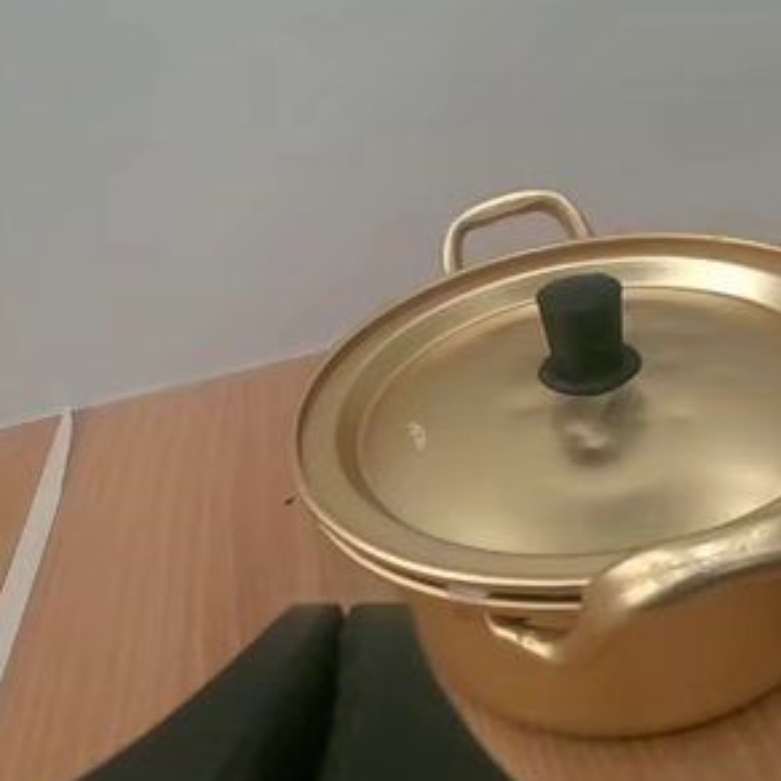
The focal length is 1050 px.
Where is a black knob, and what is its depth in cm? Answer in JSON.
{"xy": [589, 359], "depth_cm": 27.8}
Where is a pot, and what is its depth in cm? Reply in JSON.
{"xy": [613, 453], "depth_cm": 25.9}
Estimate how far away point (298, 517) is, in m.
0.394
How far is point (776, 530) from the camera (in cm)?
19.6
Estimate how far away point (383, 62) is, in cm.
43.8
